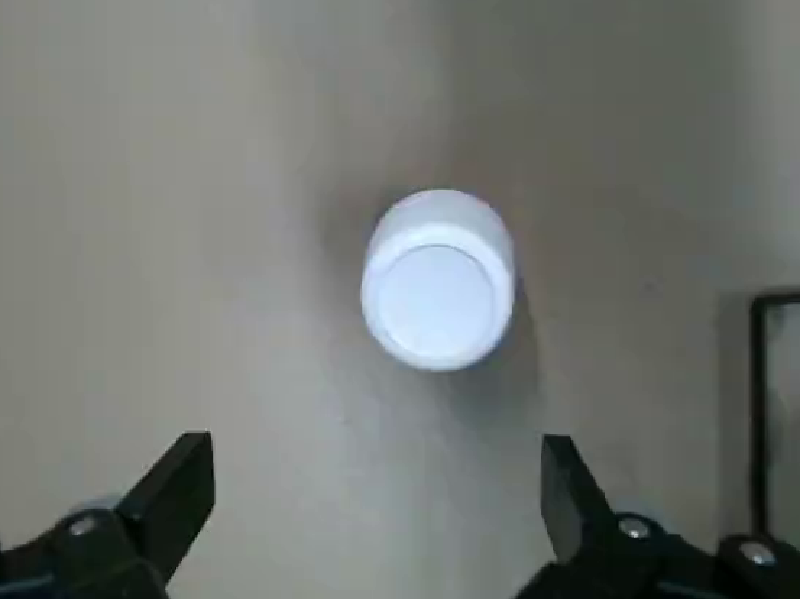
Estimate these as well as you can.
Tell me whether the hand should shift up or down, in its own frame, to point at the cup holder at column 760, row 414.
You'd move down.
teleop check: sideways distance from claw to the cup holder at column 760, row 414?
It comes to 18.7cm right.
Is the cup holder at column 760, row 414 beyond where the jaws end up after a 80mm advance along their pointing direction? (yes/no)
Yes.
